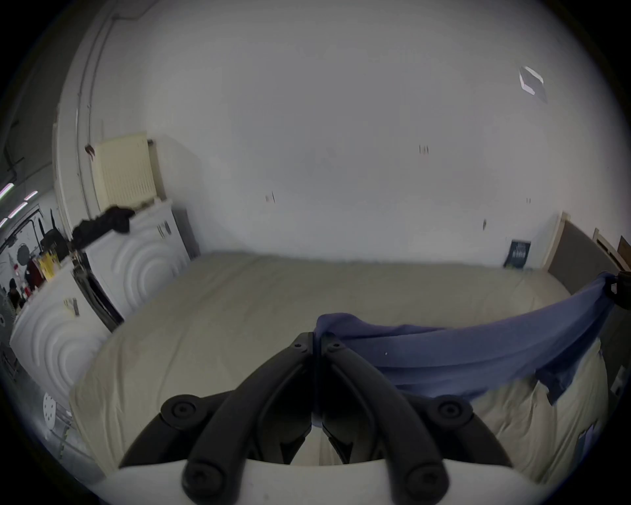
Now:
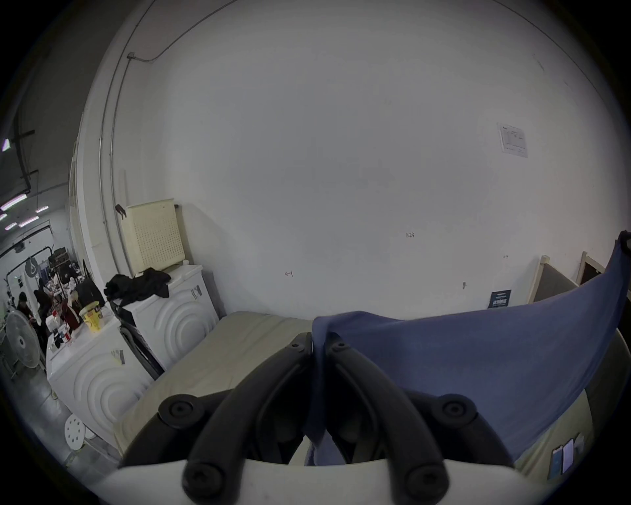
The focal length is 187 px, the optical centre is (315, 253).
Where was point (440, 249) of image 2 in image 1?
[456, 171]
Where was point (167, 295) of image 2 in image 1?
[127, 231]
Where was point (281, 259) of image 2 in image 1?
[259, 180]
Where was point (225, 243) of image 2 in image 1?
[198, 170]
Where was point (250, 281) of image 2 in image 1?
[224, 213]
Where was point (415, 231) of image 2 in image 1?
[427, 143]
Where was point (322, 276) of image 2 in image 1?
[309, 198]
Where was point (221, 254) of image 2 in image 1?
[193, 185]
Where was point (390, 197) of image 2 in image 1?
[395, 100]
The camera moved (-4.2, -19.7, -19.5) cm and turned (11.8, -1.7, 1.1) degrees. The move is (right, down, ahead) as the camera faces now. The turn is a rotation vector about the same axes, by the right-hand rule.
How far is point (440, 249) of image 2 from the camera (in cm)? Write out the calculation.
In image 1: (456, 171)
Lens distortion: too large to triangulate
Depth ~ 78.6 cm
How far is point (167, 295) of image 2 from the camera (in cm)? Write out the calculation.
In image 1: (127, 231)
Lens distortion: too large to triangulate
Depth ~ 79.2 cm
